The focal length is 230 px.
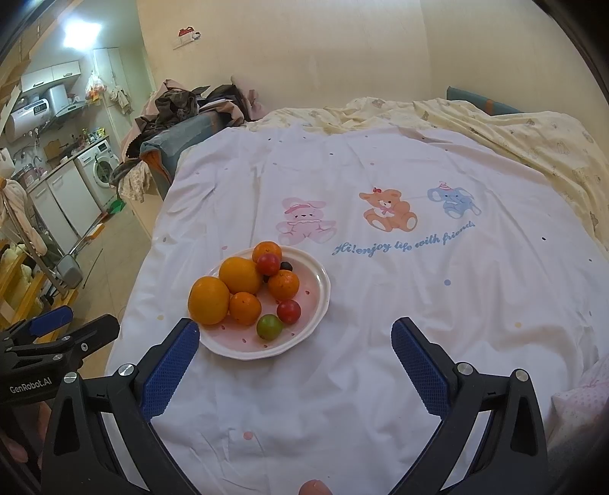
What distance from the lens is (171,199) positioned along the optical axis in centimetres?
52.0

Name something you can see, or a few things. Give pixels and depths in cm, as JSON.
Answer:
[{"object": "bed", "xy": [418, 304], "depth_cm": 27.4}]

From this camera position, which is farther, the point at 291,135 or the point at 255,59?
the point at 255,59

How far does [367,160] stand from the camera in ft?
1.933

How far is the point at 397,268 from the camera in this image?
0.325 m

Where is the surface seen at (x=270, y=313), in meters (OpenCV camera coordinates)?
(-0.032, 0.076, 0.286)

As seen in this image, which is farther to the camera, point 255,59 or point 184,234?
point 255,59

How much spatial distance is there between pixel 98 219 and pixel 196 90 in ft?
6.281

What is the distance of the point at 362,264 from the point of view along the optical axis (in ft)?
1.113

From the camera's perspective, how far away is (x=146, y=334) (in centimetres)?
28.0

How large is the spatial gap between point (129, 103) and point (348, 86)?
2734mm

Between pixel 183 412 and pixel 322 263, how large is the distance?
0.283 meters

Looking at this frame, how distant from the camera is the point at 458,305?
0.828 feet

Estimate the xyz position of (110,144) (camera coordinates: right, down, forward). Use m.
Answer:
(-2.304, -1.361, 2.014)

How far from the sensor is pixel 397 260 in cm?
33.5

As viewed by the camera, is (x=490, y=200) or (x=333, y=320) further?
(x=490, y=200)

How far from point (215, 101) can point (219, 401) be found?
136.7 centimetres

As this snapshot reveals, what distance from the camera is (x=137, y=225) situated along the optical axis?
5.321 ft
